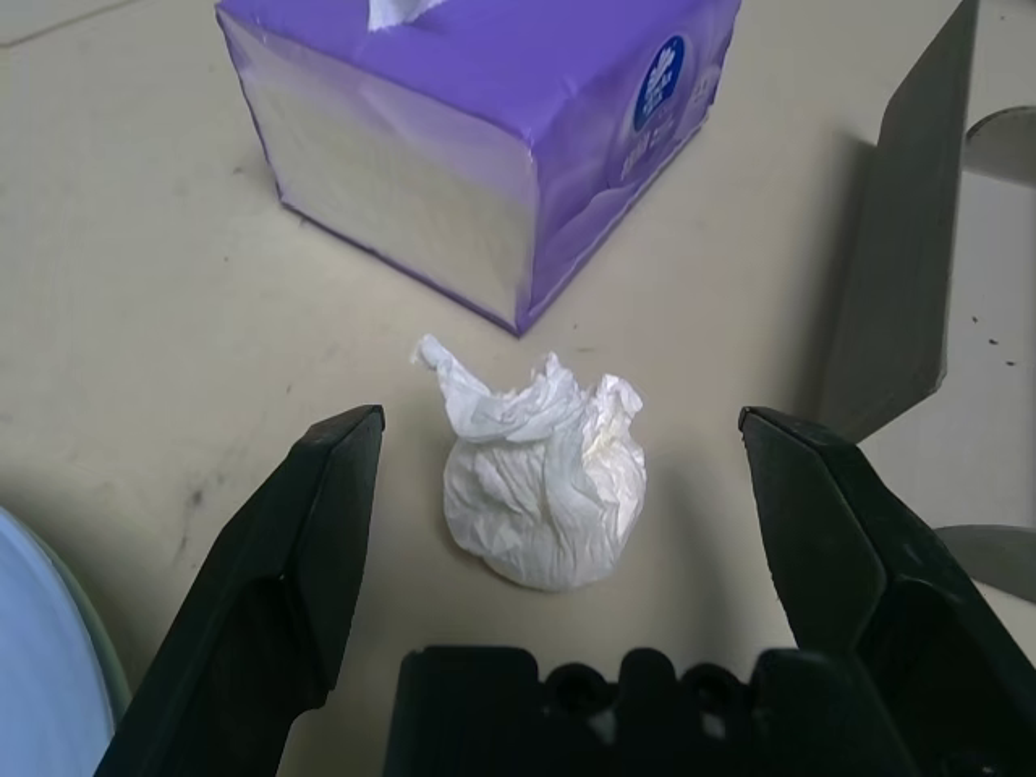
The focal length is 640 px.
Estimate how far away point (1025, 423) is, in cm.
16.2
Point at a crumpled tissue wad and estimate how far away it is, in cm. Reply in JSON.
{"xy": [547, 481], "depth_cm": 12.0}
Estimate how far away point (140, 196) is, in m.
0.21
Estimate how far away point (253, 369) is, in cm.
17.3
